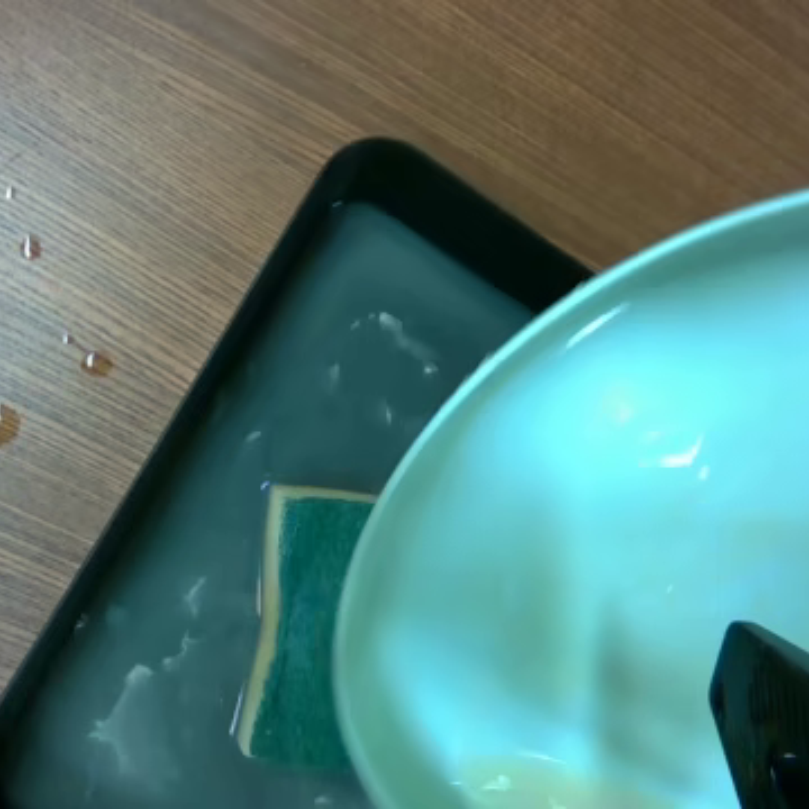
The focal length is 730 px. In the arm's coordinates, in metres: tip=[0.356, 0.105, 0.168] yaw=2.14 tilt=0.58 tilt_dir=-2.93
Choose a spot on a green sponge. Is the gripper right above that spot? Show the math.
Green sponge: at (288, 733)
Going straight down, the gripper lands at: (240, 534)
Error right in the image ≈ 0.015 m
Error up in the image ≈ -0.063 m
Image right, in the arm's axes = (cos(yaw), sin(yaw)) = (cos(2.14), sin(2.14)) = (-0.539, 0.842)
Image up, in the arm's axes = (-sin(yaw), cos(yaw)) = (-0.842, -0.539)
Move = error right × image right + error up × image up = 0.015 × (-0.539, 0.842) + (-0.063) × (-0.842, -0.539) = (0.045, 0.047) m
New position = tip + move = (0.356, 0.105) + (0.045, 0.047) = (0.401, 0.152) m
Length of the move = √(0.045² + 0.047²) = 0.065 m
Lined up (within 0.02 m)? 0.065 ≥ 0.02, so no
